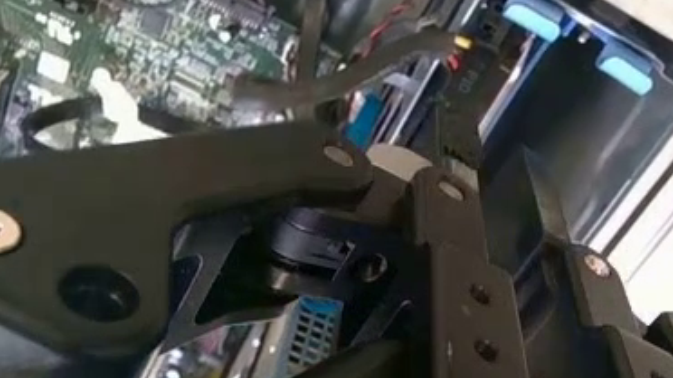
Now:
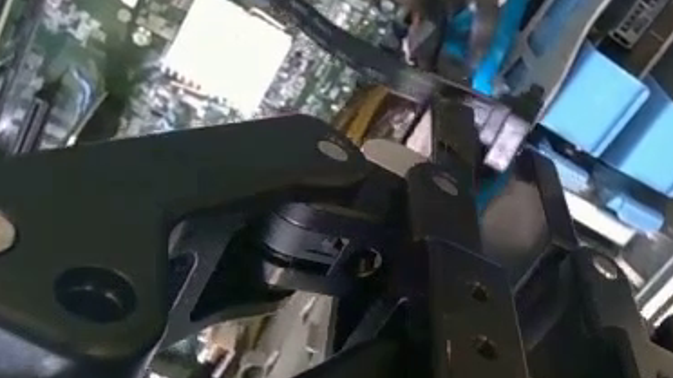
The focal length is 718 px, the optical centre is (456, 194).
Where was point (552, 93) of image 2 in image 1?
hidden
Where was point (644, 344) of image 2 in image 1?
on the gripper
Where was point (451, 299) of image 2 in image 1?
on the gripper
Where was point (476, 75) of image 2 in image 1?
hidden
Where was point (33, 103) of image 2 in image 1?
hidden
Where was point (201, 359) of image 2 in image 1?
out of view
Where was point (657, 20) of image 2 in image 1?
hidden
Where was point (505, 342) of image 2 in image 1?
on the gripper
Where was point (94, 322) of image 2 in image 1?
on the gripper
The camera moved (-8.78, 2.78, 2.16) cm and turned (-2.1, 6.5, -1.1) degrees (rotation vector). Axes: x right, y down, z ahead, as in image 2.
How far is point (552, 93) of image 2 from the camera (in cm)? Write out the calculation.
Match in image 1: hidden, so can't triangulate
Depth ≈ 20.6 cm
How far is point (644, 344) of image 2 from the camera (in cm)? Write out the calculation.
Match in image 1: it moves with the camera, so can't triangulate
Depth ≈ 10.1 cm
